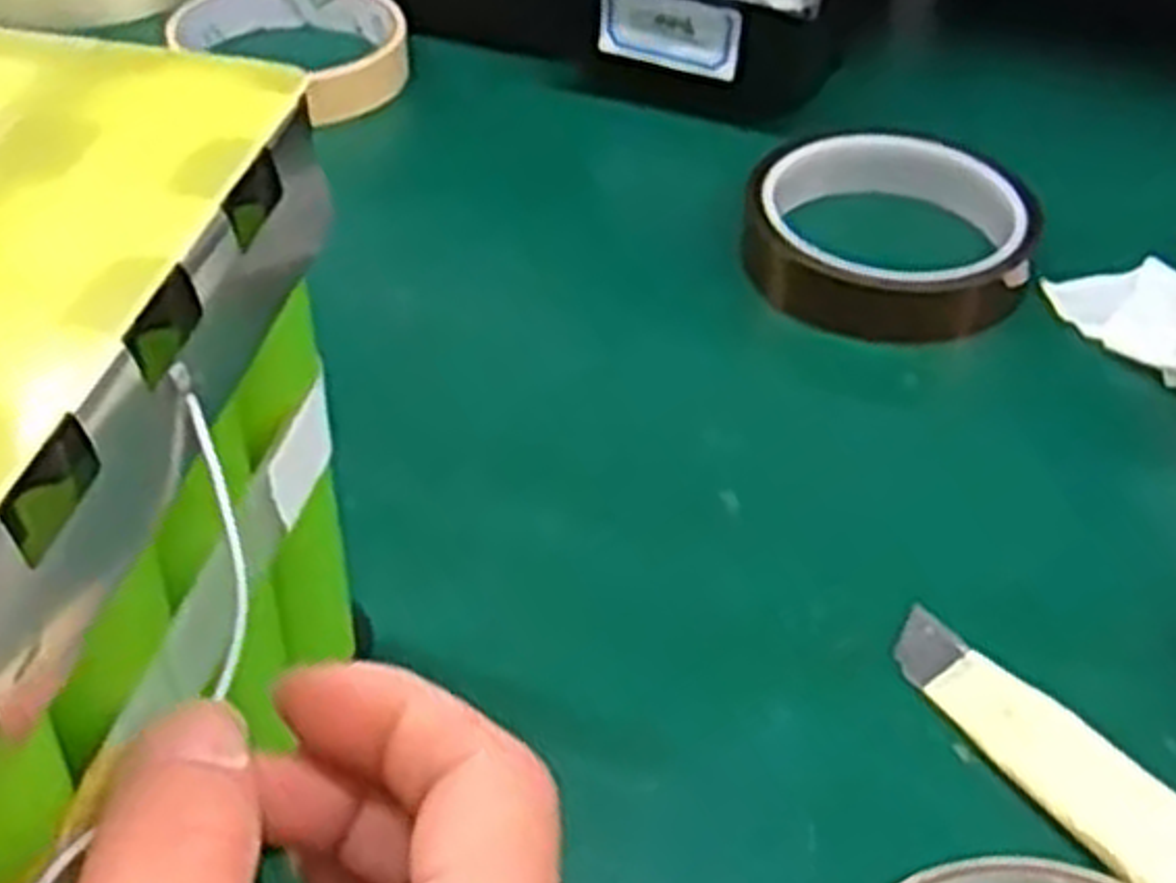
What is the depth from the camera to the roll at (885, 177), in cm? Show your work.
Opposite edges: (742, 237), (1040, 237)
Real size across the view ≈ 9.4 cm
Size in the image = 1040 − 742 = 298 px
Focal length ≈ 1470 px
Depth = focal length × real size / size in the image = 1470 × 9.4 / 298 = 46.4 cm
